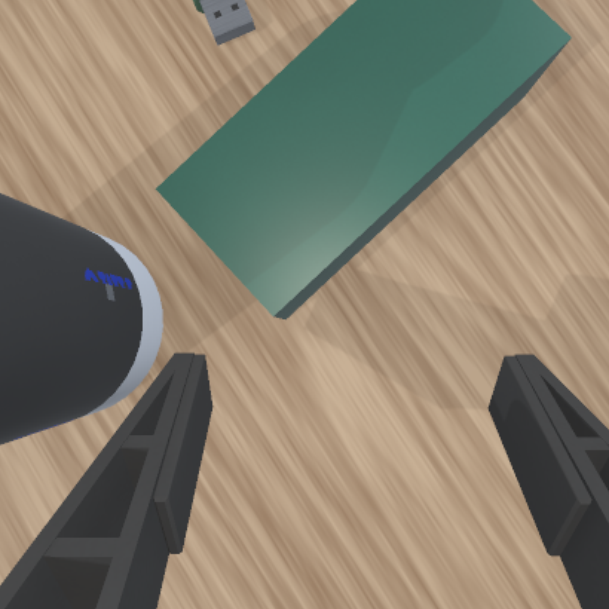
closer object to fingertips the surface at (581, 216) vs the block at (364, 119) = The block at (364, 119).
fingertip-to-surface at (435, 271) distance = 2.0 in.
